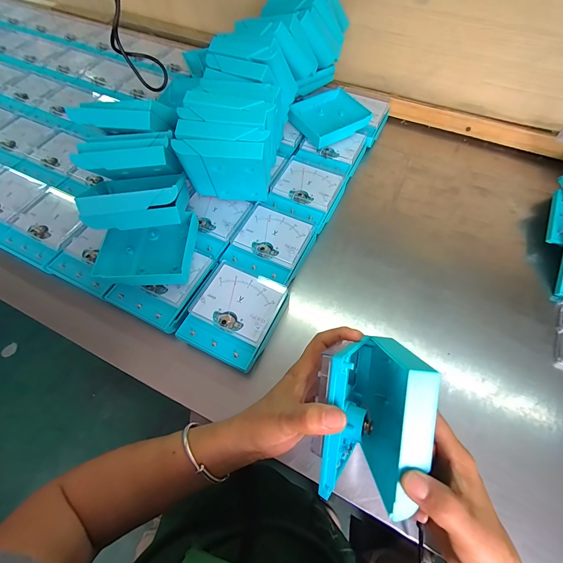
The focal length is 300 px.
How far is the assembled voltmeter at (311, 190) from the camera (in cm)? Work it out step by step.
Edge pixels: (279, 176), (335, 208)
Actual size ≈ 10.5 cm
Apparent size = sqrt((335 - 279)^2 + (208 - 176)^2) = 64 px
Depth = focal length * actual size / apparent size = 300 * 10.5 / 64 = 49.2 cm
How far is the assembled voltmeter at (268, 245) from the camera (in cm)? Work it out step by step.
Edge pixels: (238, 232), (302, 264)
Actual size ≈ 10.4 cm
Apparent size = sqrt((302 - 238)^2 + (264 - 232)^2) = 72 px
Depth = focal length * actual size / apparent size = 300 * 10.4 / 72 = 43.3 cm
